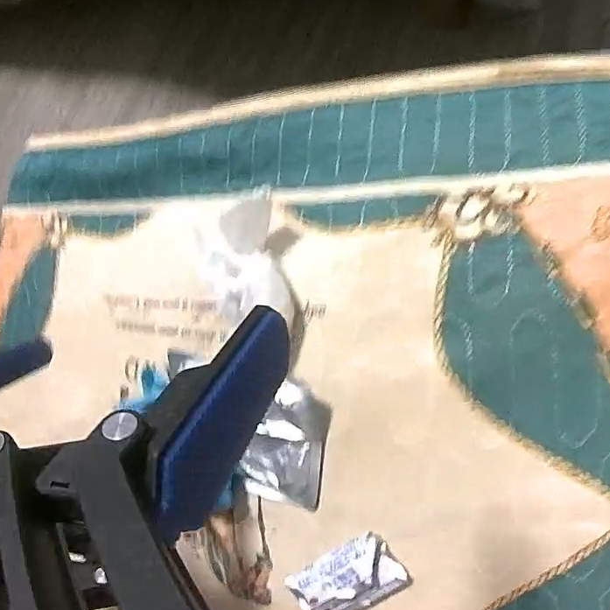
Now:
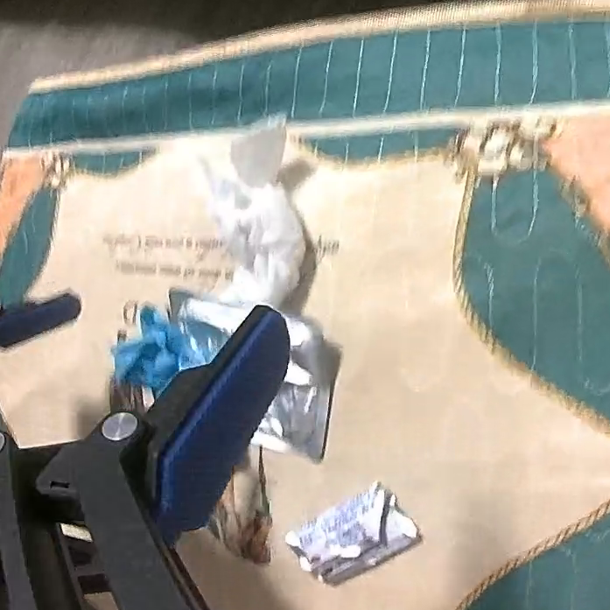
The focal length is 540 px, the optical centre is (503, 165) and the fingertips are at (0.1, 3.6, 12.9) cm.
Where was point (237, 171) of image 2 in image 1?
[227, 238]
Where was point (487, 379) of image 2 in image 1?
[469, 434]
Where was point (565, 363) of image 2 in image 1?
[542, 419]
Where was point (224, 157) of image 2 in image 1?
[214, 223]
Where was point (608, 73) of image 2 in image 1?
[579, 137]
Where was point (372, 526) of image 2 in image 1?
[365, 571]
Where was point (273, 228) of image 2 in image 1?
[262, 295]
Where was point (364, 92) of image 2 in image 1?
[345, 159]
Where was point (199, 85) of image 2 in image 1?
[188, 150]
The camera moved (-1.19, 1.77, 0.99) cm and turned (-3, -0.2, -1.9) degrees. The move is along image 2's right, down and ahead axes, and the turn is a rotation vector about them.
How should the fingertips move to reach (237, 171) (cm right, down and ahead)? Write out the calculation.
In image 1: (227, 238)
Lens distortion: too large to triangulate
Depth by eye ≈ 23.0 cm
Right of the camera ≈ -12.4 cm
Down from the camera ≈ 0.3 cm
Offset = (right, down, depth) - fingertips = (-12.4, 0.3, 23.0) - (0.1, 3.6, 12.9) = (-12.5, -3.3, 10.1) cm
Would the fingertips close on that exact spot? no
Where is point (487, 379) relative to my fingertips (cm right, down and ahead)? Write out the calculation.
In image 1: (469, 434)
Lens distortion: too large to triangulate
Depth by eye ≈ 21.8 cm
Right of the camera ≈ -0.7 cm
Down from the camera ≈ 9.2 cm
Offset = (right, down, depth) - fingertips = (-0.7, 9.2, 21.8) - (0.1, 3.6, 12.9) = (-0.8, 5.6, 8.9) cm
Would the fingertips close on that exact spot? no
